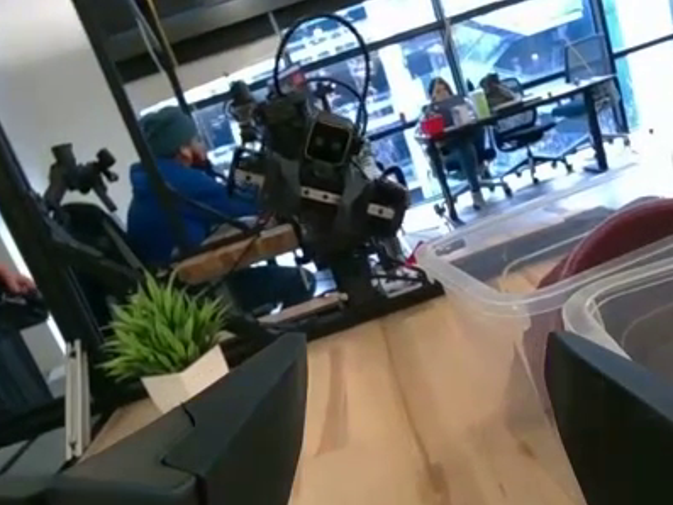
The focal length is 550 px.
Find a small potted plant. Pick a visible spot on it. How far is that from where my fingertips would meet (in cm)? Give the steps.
Where the fingertips would meet: at (440, 365), depth: about 10.9 cm
Small potted plant: at (163, 353), depth: about 57.9 cm
Ahead = object depth - fingertip depth = 57.9 - 10.9 = 47.0 cm
Right of the fingertips: about -24.7 cm
Down from the fingertips: about 6.8 cm
Straight-line distance = sqrt(ahead^2 + right^2 + down^2) = sqrt(47.0^2 + (-24.7)^2 + 6.8^2) = 53.5 cm
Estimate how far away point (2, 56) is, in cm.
326.1
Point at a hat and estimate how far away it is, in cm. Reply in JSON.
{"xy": [168, 126], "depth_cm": 204.1}
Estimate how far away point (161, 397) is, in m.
0.597
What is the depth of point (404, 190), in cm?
61.8
